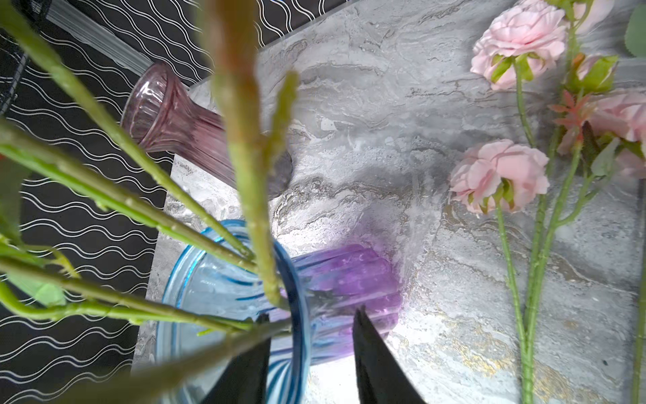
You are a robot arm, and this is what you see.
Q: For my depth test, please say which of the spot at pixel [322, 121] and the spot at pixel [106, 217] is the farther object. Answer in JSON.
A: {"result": "spot at pixel [106, 217]"}
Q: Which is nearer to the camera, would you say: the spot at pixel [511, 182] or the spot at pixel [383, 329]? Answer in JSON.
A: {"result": "spot at pixel [511, 182]"}
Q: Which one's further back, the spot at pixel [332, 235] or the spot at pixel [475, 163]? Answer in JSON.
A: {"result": "spot at pixel [332, 235]"}
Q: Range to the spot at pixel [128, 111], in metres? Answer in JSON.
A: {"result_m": 0.263}
